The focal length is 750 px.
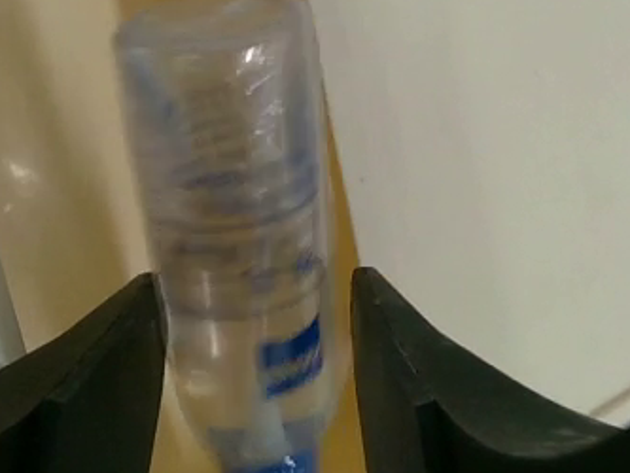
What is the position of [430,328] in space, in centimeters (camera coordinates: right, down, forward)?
(1.7, 1.3, 11.0)

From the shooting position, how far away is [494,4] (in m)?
0.20

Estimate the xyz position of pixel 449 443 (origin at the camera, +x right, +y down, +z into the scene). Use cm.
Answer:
(1.2, 1.9, 6.9)

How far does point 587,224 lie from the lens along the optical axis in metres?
0.22

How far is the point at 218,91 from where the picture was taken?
12.1cm

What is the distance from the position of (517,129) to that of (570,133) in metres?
0.02

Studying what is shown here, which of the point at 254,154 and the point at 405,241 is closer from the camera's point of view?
the point at 254,154

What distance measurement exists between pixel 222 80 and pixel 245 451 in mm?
73

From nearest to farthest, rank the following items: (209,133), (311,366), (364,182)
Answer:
1. (209,133)
2. (311,366)
3. (364,182)

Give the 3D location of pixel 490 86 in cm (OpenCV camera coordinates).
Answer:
(4.6, -4.0, 19.6)

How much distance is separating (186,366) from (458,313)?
75 mm

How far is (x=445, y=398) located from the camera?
8.4 cm

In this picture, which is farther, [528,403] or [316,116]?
[316,116]

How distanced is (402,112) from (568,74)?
0.213 ft

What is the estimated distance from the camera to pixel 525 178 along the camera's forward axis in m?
0.20

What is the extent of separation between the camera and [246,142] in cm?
12.6

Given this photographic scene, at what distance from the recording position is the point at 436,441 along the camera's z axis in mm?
68

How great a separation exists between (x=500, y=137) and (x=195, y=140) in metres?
0.10

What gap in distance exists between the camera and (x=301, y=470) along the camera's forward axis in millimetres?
156

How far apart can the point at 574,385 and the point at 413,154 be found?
0.281ft

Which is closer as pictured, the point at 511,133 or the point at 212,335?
the point at 212,335

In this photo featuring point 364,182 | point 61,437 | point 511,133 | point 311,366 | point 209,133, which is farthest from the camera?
point 511,133

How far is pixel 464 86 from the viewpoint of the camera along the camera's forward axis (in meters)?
0.19
